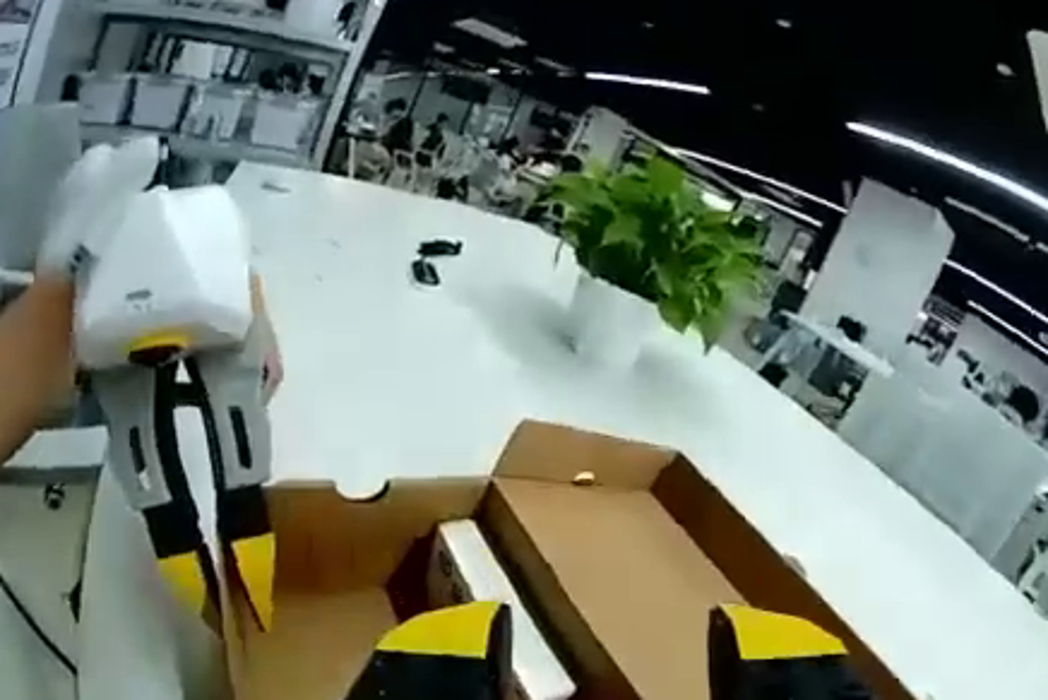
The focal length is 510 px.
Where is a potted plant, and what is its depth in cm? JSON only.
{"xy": [667, 256], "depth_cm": 70.8}
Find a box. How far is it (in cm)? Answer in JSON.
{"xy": [618, 544], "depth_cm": 29.2}
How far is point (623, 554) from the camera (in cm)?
28.6
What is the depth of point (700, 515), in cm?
35.7
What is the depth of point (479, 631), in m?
0.092
